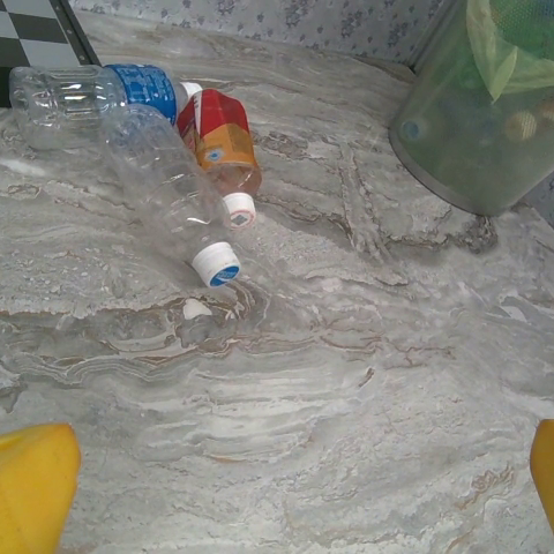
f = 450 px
Question: Along the approach direction, how far is the blue label at [148, 85] past the fingertips?
[A] 0.716 m
[B] 0.346 m
Answer: B

Question: In the wrist camera image, what side-to-side and up-down translation aligns the tool tip with the orange-brown bottle?
[A] 0.078 m to the left, 0.021 m down
[B] 0.078 m to the left, 0.021 m up
[C] 0.078 m to the right, 0.021 m up
[D] 0.078 m to the right, 0.021 m down
Answer: B

Question: how far ahead along the gripper direction is the orange-brown bottle
[A] 0.227 m
[B] 0.340 m
Answer: B

Question: Estimate the left/right move needed to align the gripper with the blue label at [148, 85].
[A] 0.131 m to the left
[B] 0.131 m to the right
Answer: A

Question: Please tell me if, in the camera image, the end effector must shift up or down to be aimed at the blue label at [148, 85].
[A] up
[B] down
Answer: A

